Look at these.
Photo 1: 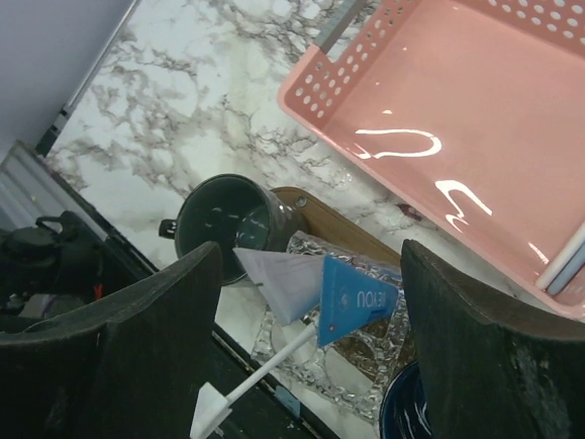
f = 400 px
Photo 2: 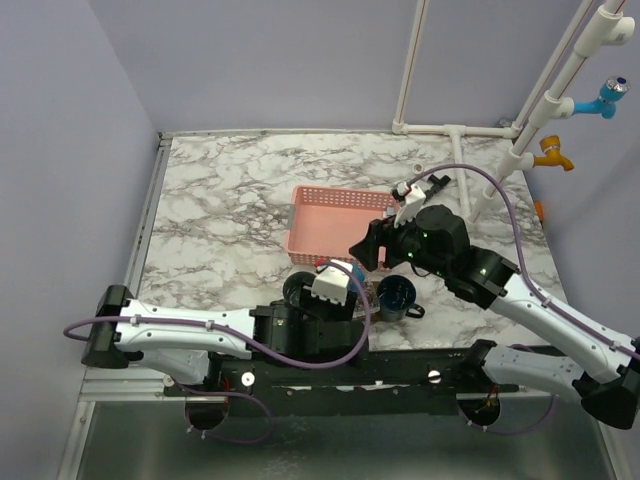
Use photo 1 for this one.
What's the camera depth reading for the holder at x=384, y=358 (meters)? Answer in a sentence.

Along the camera's viewing axis, the holder at x=384, y=358 is 0.253 m out.

